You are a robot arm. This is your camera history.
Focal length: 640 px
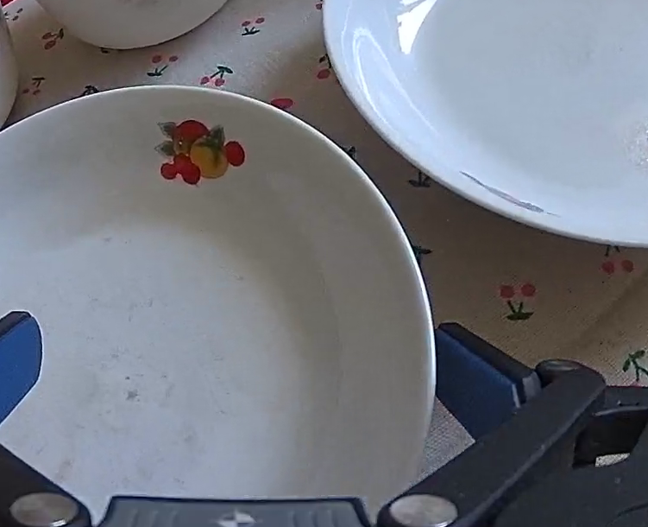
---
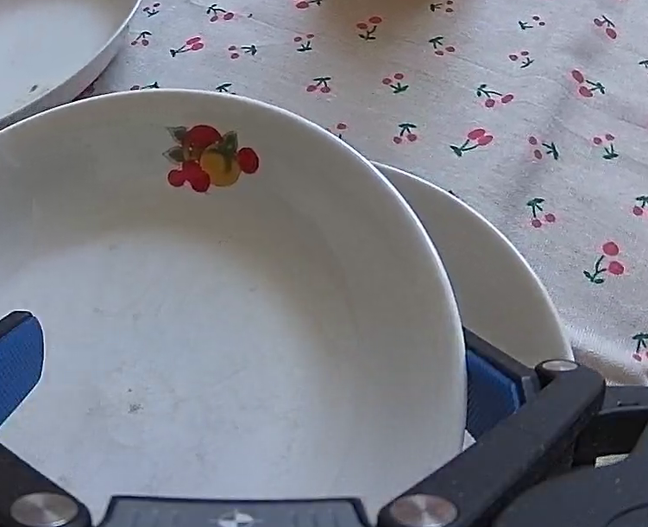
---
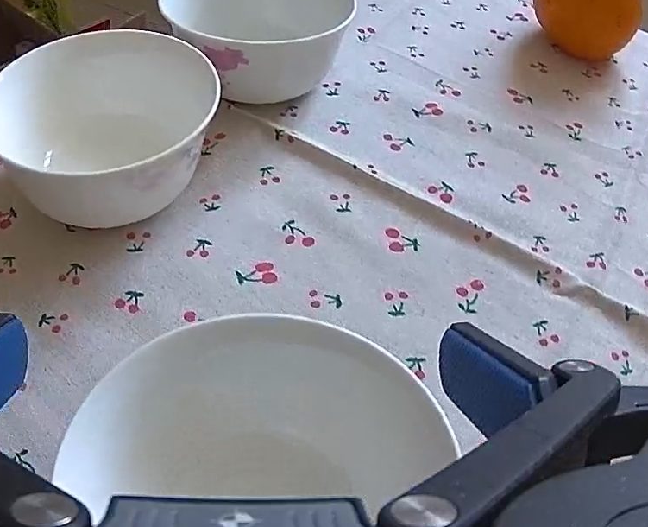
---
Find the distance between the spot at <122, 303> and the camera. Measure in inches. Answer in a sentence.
The spot at <122, 303> sits about 10.3 inches away.
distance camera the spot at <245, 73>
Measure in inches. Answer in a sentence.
Its depth is about 12.4 inches.
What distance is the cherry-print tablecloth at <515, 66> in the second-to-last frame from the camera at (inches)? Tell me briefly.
Roughly 10.7 inches from the viewpoint.
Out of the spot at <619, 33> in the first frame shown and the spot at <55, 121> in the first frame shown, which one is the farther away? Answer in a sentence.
The spot at <619, 33> in the first frame shown is further away.
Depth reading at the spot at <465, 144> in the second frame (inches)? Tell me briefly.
10.0 inches.
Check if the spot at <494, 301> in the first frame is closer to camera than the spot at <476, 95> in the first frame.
Yep.
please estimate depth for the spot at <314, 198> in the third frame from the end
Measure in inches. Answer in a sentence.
Its depth is about 6.2 inches.
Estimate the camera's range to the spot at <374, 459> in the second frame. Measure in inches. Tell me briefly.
Roughly 5.0 inches from the viewpoint.
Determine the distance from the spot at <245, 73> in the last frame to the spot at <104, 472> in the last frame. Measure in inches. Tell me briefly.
Approximately 8.5 inches.
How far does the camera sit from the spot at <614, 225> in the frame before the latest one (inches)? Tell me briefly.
8.8 inches.
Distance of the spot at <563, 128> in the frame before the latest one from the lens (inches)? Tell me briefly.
About 9.9 inches.
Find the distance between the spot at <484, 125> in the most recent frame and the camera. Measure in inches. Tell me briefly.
Roughly 14.1 inches from the viewpoint.
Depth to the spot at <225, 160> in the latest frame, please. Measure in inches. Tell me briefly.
Looks like 12.7 inches.
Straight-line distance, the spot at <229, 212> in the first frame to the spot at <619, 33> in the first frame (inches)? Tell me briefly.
About 6.4 inches apart.
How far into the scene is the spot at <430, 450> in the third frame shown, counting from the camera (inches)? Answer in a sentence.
It's roughly 6.8 inches from the lens.
